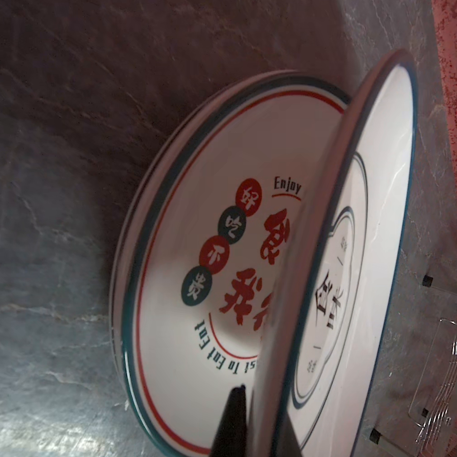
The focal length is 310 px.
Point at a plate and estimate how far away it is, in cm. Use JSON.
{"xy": [213, 216], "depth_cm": 14.0}
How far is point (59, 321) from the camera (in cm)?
12.6
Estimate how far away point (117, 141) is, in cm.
12.7
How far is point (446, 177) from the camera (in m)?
0.44
